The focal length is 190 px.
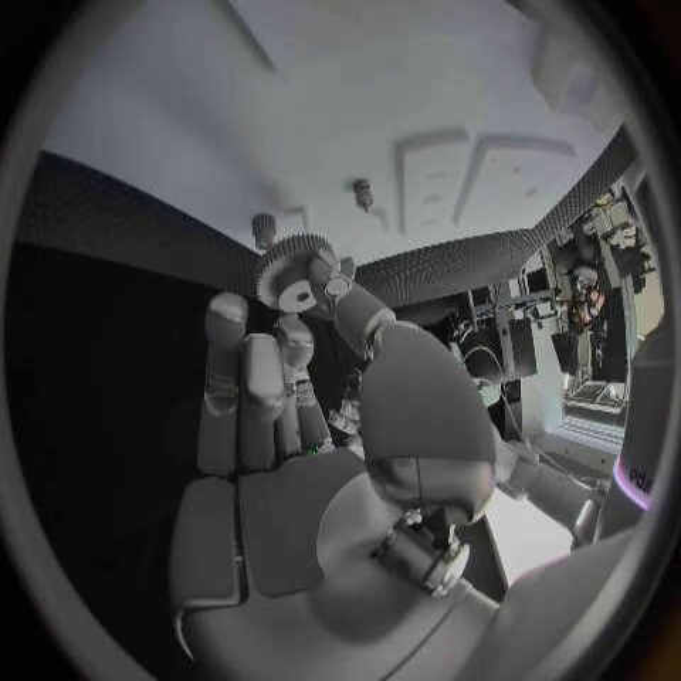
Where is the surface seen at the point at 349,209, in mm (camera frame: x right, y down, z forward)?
(14, -97, 161)

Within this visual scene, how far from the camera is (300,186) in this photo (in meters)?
0.127

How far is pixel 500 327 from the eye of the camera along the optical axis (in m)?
0.886

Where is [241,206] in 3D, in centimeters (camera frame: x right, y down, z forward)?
(-7.6, -8.7, 13.1)

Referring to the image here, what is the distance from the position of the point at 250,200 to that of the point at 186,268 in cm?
13.8

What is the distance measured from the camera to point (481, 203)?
5.87 inches

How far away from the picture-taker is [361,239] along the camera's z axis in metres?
0.214

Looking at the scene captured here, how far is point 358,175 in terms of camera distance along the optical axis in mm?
124

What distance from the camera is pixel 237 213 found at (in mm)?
137

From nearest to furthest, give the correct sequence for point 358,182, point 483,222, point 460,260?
point 358,182 < point 483,222 < point 460,260

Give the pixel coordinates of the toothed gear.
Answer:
[294, 274]

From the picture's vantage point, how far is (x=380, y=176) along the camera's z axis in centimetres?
12.7

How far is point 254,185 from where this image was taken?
11.6 cm

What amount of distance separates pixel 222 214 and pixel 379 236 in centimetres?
17.0

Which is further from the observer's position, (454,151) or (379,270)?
(379,270)

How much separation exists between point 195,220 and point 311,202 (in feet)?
0.342

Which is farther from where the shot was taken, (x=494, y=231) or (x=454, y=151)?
(x=494, y=231)

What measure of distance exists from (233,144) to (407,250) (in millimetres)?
240
